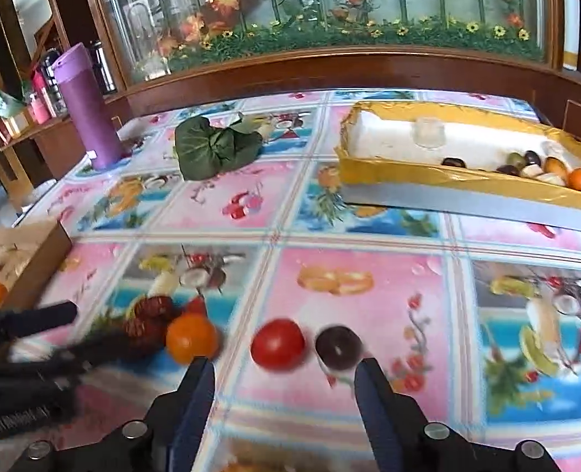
Which is closer: the spot at pixel x=404, y=49, the spot at pixel x=158, y=93?
a. the spot at pixel x=158, y=93 b. the spot at pixel x=404, y=49
b.
Work out which of the spot at pixel x=209, y=40 and the spot at pixel x=554, y=180 is closer to the camera.
a. the spot at pixel x=554, y=180 b. the spot at pixel x=209, y=40
a.
What's the range from the camera to the spot at pixel x=521, y=204?
a. 14.2 cm b. 24.1 cm
b.
As seen in the photo, which lies farther from the camera: the spot at pixel x=255, y=132 or the spot at pixel x=344, y=327?
a. the spot at pixel x=255, y=132 b. the spot at pixel x=344, y=327
a.
If you measured straight from the spot at pixel x=255, y=132 to the spot at pixel x=158, y=93 with a ruler, what would you get?
a. 109.3 cm b. 237.5 cm
a.
Estimate how far the spot at pixel x=344, y=327 lies from the spot at pixel x=521, y=204 in the physical scene.
a. 13.7 cm b. 19.3 cm
b.
